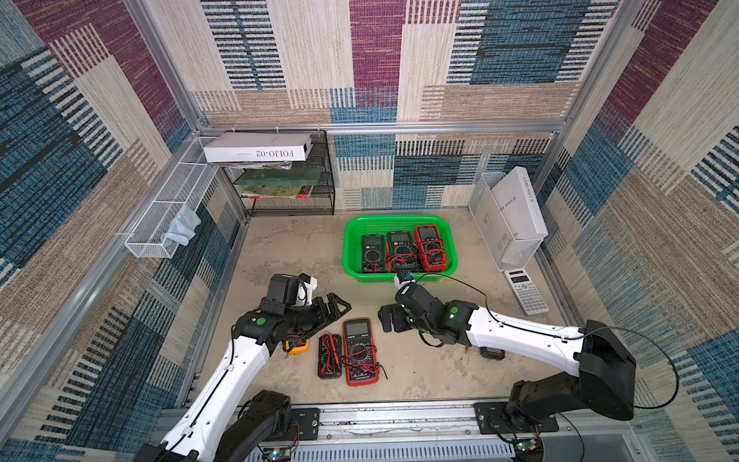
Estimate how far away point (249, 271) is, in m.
1.05
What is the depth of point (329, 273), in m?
1.05
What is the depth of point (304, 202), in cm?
120.8
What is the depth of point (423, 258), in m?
0.96
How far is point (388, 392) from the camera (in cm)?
80.1
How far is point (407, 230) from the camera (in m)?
1.05
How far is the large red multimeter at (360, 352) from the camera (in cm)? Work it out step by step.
Physical size ≈ 18.6 cm
Edge pixels: (356, 319), (364, 385)
Apparent size = sqrt((364 - 356)^2 + (385 - 319)^2) = 66 px
Focal length ≈ 290 px
Distance from the camera = focal length * physical size / apparent size = 290 * 18.6 / 66 = 81.7 cm
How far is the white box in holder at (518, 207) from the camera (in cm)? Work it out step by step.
Physical size ≈ 11.7 cm
Edge pixels: (501, 214), (535, 200)
Apparent size = sqrt((535 - 501)^2 + (214 - 200)^2) = 37 px
Distance from the camera = focal length * physical size / apparent size = 290 * 11.7 / 37 = 91.7 cm
